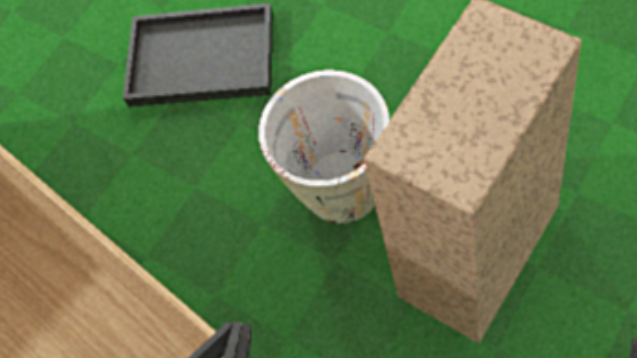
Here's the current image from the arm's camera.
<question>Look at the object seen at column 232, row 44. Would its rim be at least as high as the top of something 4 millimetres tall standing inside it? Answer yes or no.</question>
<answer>yes</answer>
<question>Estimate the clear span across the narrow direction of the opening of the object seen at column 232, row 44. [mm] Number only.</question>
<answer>57</answer>
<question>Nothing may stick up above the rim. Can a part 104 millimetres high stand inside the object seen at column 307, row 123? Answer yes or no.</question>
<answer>no</answer>
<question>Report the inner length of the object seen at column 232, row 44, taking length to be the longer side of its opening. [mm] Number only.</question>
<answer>86</answer>
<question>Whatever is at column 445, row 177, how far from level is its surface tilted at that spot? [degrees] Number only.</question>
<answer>0</answer>
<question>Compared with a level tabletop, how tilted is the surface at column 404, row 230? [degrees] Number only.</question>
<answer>90</answer>
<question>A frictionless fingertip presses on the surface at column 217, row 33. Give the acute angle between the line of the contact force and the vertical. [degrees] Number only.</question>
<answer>0</answer>
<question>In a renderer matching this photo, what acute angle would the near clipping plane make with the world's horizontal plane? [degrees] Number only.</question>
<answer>27</answer>
